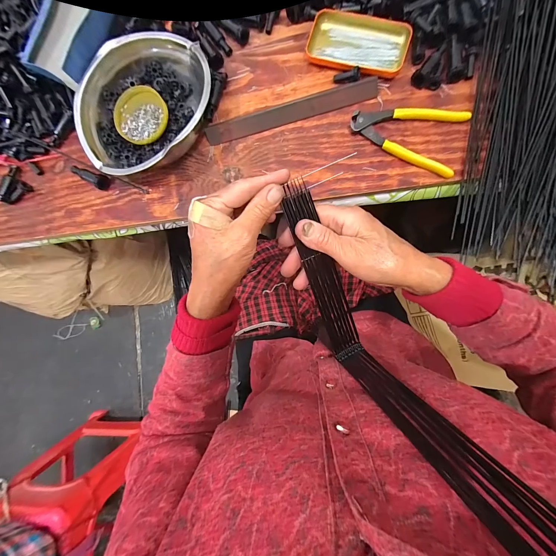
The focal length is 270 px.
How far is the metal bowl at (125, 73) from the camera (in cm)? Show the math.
Edge pixels: (141, 32), (141, 172)
True span across the view ~ 21.3 cm
Span in the image = 172 - 32 = 140 px
Distance from the camera = focal length * true span / span in the image = 270 * 21.3 / 140 = 41.1 cm
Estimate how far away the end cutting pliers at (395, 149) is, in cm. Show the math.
Edge pixels: (350, 127), (471, 114)
True span across the view ~ 17.8 cm
Span in the image = sqrt((471 - 350)**2 + (127 - 114)**2) = 122 px
Distance from the camera = focal length * true span / span in the image = 270 * 17.8 / 122 = 39.4 cm
